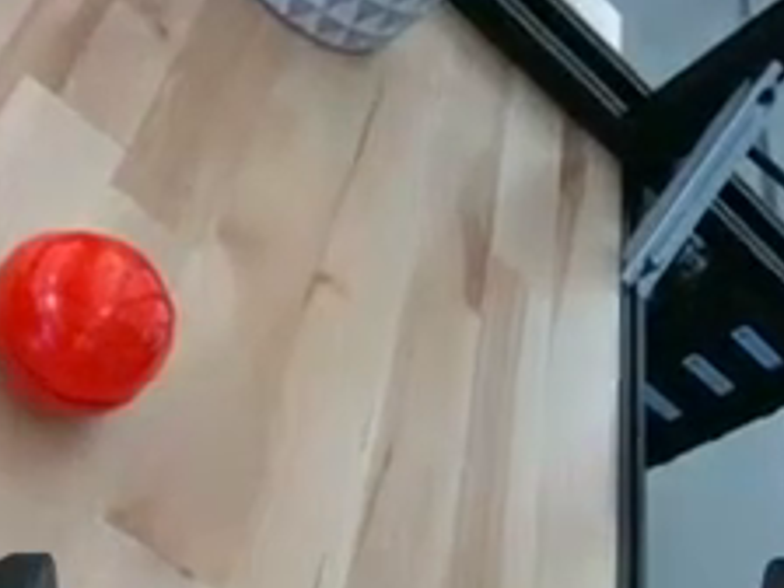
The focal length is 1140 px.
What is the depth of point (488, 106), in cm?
61.8
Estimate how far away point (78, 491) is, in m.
0.336
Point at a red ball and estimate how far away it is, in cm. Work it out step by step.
Location: (78, 309)
Endpoints: (78, 232), (78, 414)
Apparent span = 414 - 232 = 182 px
True span ≈ 5.2 cm
Depth = focal length × true span / apparent span = 1140 × 5.2 / 182 = 32.6 cm
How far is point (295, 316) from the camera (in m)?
0.435
